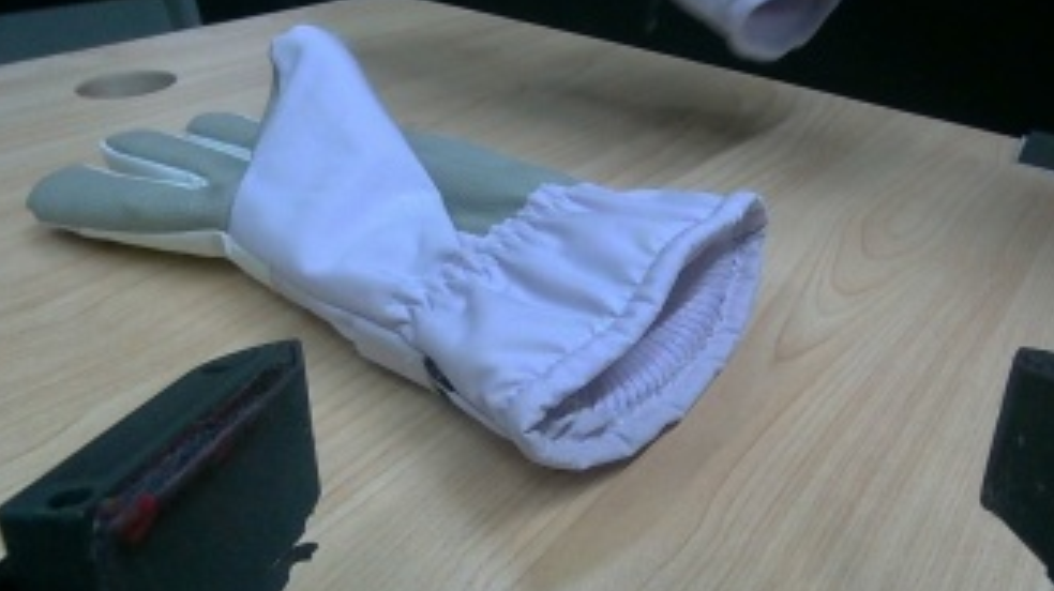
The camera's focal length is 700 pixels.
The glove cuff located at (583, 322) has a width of 7.1 cm.
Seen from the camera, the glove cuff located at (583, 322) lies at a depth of 16.3 cm.
